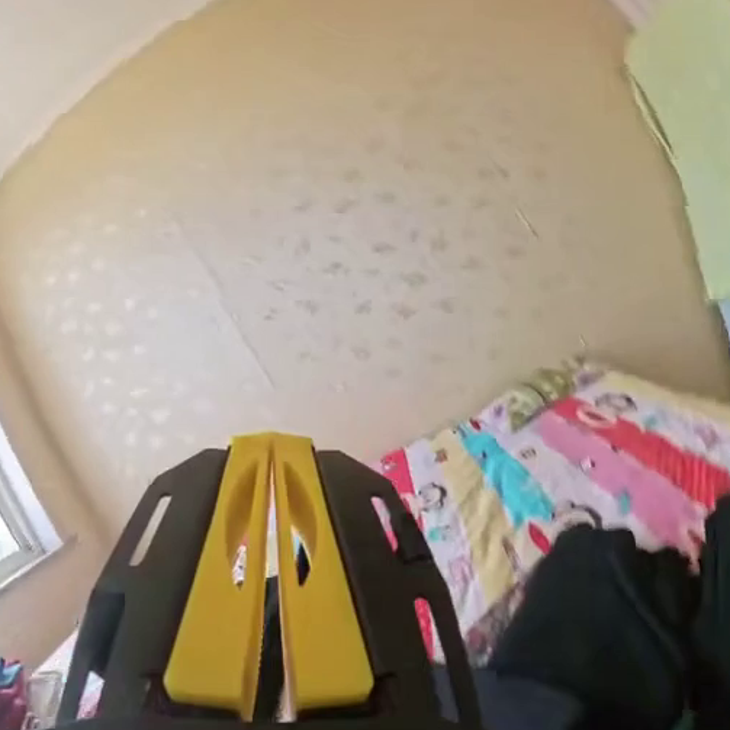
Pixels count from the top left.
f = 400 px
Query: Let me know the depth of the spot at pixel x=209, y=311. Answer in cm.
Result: ~201.6 centimetres.
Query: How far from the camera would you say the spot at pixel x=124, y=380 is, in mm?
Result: ~2068 millimetres.
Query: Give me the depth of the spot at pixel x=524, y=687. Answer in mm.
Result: ~396 millimetres.
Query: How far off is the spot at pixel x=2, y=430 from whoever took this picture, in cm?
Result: ~178.1 centimetres.
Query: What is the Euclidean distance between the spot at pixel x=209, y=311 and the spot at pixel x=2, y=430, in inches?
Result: ~59.8 inches.
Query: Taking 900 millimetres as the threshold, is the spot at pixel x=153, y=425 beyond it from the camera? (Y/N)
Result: Y.
